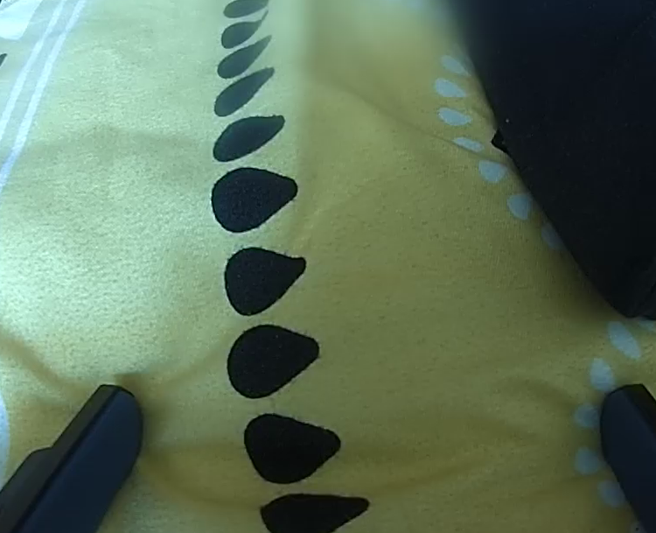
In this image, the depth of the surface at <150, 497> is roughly 106 mm.
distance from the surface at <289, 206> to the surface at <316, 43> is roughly 71 mm
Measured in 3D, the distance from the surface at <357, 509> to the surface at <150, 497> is 44 mm.
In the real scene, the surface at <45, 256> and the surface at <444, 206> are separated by 108 mm, point to point.
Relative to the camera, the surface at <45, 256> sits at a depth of 136 mm.
